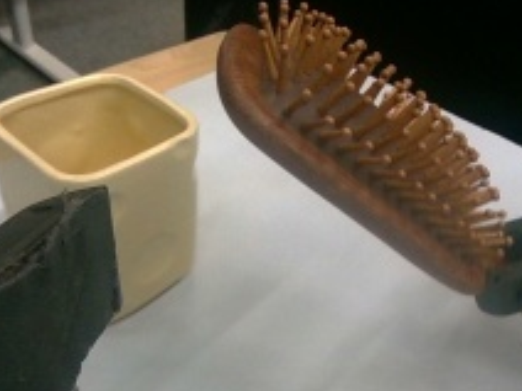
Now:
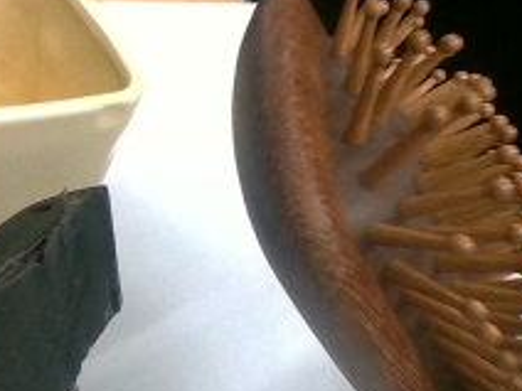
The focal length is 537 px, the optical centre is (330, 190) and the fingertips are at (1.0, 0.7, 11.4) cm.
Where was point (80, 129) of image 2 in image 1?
[167, 162]
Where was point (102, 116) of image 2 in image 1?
[177, 150]
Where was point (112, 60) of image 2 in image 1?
[173, 116]
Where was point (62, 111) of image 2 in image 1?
[153, 153]
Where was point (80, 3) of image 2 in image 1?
[144, 89]
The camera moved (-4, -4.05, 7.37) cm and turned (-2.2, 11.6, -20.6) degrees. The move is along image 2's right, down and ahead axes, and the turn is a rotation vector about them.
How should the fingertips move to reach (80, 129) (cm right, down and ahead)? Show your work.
Match in image 1: (167, 162)
Lens distortion: small
Corrected for the turn = (167, 162) rotated by (2.2, -11.6, 20.6) degrees = (67, 57)
Shift in y = 57 - 129 = -72 px
Pixels from centre = 57 - 190 = -133 px
Depth = (focal length * move down - pixels from centre * move ahead) / shift = (537 * (-4.05) - (-133) * 7.37) / (-72) = (-2174.85 - (-980.21)) / (-72) = -1194.64 / (-72) = 16.6 cm
Right of the camera = (x - centre x) * depth / focal length = (80 - 330) * 16.6 / 537 = -7.7 cm
Down from the camera = (y - centre y) * depth / focal length = (129 - 190) * 16.6 / 537 = -1.9 cm
From the fingertips = (right, down, depth) - fingertips = (-7.7, -1.9, 16.6) - (1.0, 0.7, 11.4) = (-8.7, -2.6, 5.2) cm
Between the fingers? no
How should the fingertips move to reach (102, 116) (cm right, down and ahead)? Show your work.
Match in image 1: (177, 150)
Lens distortion: small
Corrected for the turn = (177, 150) rotated by (2.2, -11.6, 20.6) degrees = (82, 49)
Shift in y = 49 - 116 = -67 px
Pixels from centre = 49 - 190 = -141 px
Depth = (focal length * move down - pixels from centre * move ahead) / shift = (537 * (-4.05) - (-141) * 7.37) / (-67) = (-2174.85 - (-1039.17)) / (-67) = -1135.68 / (-67) = 17.0 cm
Right of the camera = (x - centre x) * depth / focal length = (102 - 330) * 17.0 / 537 = -7.2 cm
Down from the camera = (y - centre y) * depth / focal length = (116 - 190) * 17.0 / 537 = -2.3 cm
From the fingertips = (right, down, depth) - fingertips = (-7.2, -2.3, 17.0) - (1.0, 0.7, 11.4) = (-8.2, -3.0, 5.6) cm
Between the fingers? no
